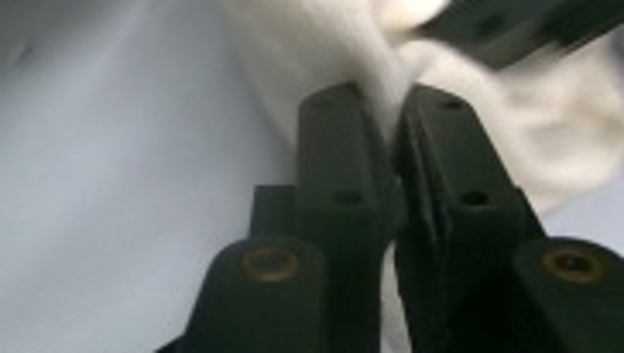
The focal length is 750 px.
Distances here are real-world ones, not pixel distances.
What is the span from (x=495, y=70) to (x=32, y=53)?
0.249ft

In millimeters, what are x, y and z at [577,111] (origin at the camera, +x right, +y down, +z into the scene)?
(41, -10, 114)

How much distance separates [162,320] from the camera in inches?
4.92

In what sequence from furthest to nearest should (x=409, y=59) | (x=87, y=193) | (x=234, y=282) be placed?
(x=87, y=193) > (x=409, y=59) > (x=234, y=282)

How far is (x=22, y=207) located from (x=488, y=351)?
7.9cm

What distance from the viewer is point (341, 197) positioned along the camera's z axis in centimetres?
7.1

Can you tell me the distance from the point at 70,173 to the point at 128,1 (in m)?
0.033

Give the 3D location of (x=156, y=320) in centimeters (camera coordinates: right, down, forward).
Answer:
(-2.6, 2.3, 12.4)

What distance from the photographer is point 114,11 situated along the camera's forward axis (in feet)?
0.425

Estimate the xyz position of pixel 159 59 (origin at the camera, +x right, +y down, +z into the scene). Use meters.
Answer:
(-0.027, -0.021, 0.132)

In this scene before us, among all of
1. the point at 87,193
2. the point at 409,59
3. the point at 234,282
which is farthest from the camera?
the point at 87,193

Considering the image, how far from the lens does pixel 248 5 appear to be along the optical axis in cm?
9.1

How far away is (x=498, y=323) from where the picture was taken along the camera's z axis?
0.072 m

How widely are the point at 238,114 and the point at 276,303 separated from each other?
0.081 meters

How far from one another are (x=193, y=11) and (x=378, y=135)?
0.191 ft

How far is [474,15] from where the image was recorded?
4.29 inches

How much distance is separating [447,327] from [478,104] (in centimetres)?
4.2

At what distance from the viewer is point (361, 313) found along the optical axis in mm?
70

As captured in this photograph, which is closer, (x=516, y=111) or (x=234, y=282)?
(x=234, y=282)

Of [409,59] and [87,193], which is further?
[87,193]

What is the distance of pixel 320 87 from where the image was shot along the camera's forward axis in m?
0.096

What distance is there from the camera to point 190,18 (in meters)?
0.135
